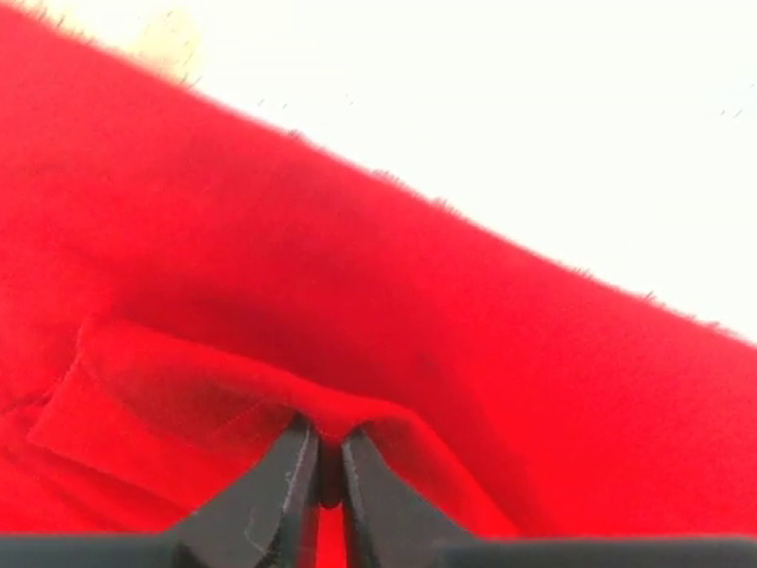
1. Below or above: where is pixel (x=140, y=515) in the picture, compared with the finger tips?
In the picture, pixel (x=140, y=515) is below the finger tips.
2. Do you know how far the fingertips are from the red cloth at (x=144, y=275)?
I estimate 72 millimeters.
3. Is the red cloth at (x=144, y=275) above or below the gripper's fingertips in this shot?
The red cloth at (x=144, y=275) appears above the gripper's fingertips in the shot.
